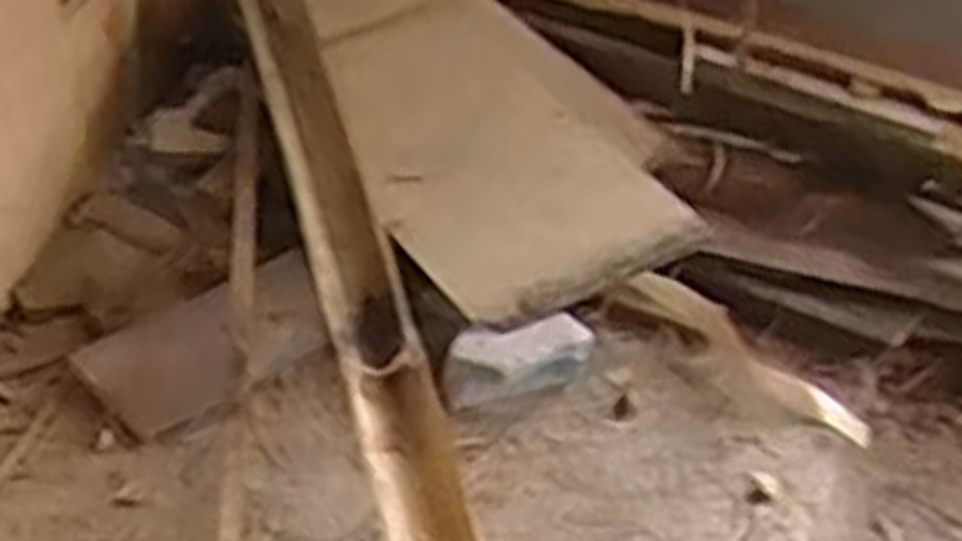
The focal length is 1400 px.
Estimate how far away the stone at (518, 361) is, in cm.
126.2
